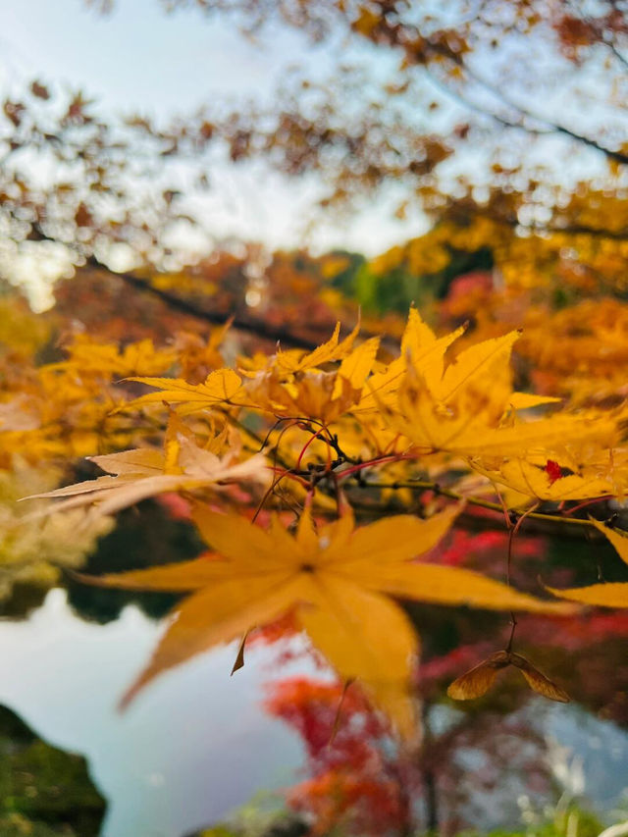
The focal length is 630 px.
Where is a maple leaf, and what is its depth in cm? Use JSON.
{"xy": [320, 596], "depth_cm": 11.4}
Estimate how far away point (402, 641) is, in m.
0.103
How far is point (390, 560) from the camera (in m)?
0.121
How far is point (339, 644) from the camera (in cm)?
10.5
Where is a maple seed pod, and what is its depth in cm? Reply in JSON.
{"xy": [490, 674], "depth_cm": 15.9}
